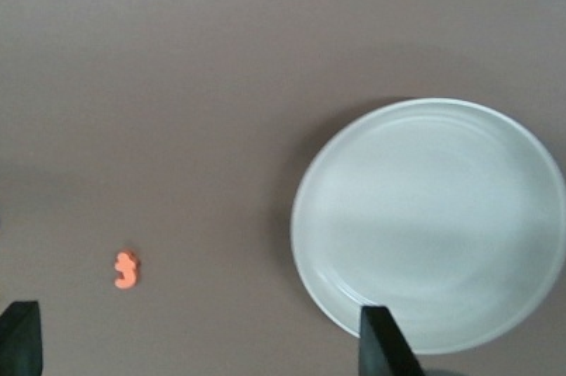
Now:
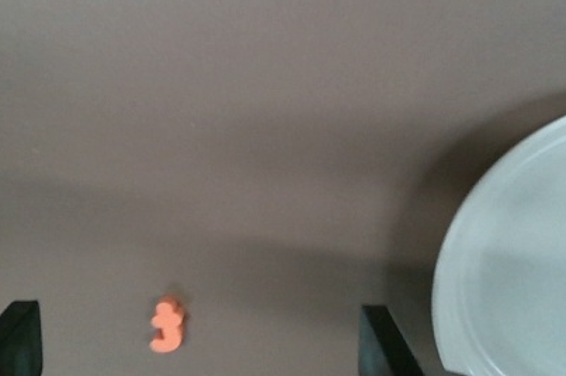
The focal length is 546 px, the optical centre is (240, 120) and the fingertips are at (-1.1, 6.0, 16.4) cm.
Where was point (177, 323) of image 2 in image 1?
[132, 267]
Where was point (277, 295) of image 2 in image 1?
[199, 243]
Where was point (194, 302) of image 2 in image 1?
[143, 252]
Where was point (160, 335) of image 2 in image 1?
[121, 276]
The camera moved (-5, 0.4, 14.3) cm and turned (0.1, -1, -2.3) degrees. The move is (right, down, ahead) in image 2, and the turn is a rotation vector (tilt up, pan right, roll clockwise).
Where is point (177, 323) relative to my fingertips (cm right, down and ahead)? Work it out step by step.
Same point in image 1: (132, 267)
Lens distortion: small
Corrected for the turn = (132, 267) rotated by (-0.1, 1, 2.3) degrees = (136, 263)
Shift in y = 263 - 323 = -60 px
Pixels from centre = 263 - 120 = 143 px
Depth = (focal length · move down - pixels from centre · move ahead) / shift = (546 · 0.4 - 143 · 14.3) / (-60) = (218.4 - 2044.9) / (-60) = -1826.5 / (-60) = 30.4 cm
Right of the camera = (x - centre x) · depth / focal length = (177 - 240) · 30.4 / 546 = -3.5 cm
Down from the camera = (y - centre y) · depth / focal length = (323 - 120) · 30.4 / 546 = 11.3 cm
From the fingertips = (right, down, depth) - fingertips = (-3.5, 11.3, 30.4) - (-1.1, 6.0, 16.4) = (-2.4, 5.3, 14.0) cm
Between the fingers? no
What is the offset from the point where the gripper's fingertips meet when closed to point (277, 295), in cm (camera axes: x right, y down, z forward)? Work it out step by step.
Same point in image 1: (199, 243)
Lens distortion: small
Corrected for the turn = (199, 243) rotated by (-0.1, 1, 2.3) degrees = (204, 242)
Shift in x = 204 - 277 = -73 px
Pixels from centre = 204 - 240 = -36 px
Depth = (focal length · move right - pixels from centre · move ahead) / shift = (546 · (-5) - (-36) · 14.3) / (-73) = (-2730 - (-514.8)) / (-73) = -2215.2 / (-73) = 30.3 cm
Right of the camera = (x - centre x) · depth / focal length = (277 - 240) · 30.3 / 546 = 2.1 cm
Down from the camera = (y - centre y) · depth / focal length = (295 - 120) · 30.3 / 546 = 9.7 cm
From the fingertips = (right, down, depth) - fingertips = (2.1, 9.7, 30.3) - (-1.1, 6.0, 16.4) = (3.2, 3.7, 13.9) cm
Between the fingers? no
